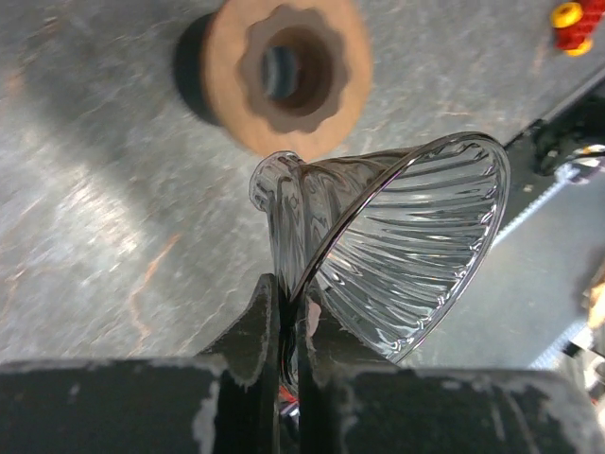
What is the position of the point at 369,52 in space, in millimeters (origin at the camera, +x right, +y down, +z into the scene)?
(39, -102, 239)

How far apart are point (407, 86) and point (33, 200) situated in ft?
1.21

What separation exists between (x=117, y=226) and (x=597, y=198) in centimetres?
74.1

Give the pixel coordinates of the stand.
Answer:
[285,71]

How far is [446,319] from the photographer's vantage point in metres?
0.61

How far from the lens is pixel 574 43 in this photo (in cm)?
49.9

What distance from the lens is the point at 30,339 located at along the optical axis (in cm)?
34.3

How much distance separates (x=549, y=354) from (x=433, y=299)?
0.78 metres

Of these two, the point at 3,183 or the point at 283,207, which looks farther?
the point at 3,183

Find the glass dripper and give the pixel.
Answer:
[403, 246]

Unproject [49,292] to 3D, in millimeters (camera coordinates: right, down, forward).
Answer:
(-213, 55, 337)

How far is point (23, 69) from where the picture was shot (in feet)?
0.92

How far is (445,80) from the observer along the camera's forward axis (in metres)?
0.46

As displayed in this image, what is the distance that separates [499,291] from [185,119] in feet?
1.79

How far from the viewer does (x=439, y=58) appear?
44.2 cm

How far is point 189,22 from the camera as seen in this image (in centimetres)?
31.8

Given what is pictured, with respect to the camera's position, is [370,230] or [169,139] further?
[169,139]

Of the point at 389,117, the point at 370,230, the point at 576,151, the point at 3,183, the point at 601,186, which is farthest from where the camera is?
the point at 601,186

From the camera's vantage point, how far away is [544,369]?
81.2 cm
